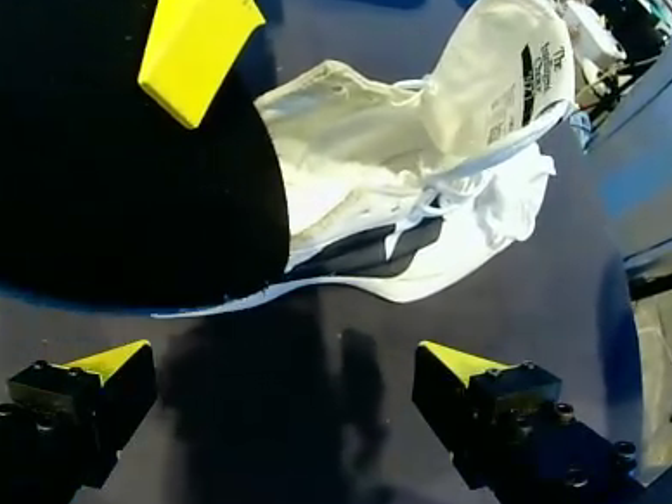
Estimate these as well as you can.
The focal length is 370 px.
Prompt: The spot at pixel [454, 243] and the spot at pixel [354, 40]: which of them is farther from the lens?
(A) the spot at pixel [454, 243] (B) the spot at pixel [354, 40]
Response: B

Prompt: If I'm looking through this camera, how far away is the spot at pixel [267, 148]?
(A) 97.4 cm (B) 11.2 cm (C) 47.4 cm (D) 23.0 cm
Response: B

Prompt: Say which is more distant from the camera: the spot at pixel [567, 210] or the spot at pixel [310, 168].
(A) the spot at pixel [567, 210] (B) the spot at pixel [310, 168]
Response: A

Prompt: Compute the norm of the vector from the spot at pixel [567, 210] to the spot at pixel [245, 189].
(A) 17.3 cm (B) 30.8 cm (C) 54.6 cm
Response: B

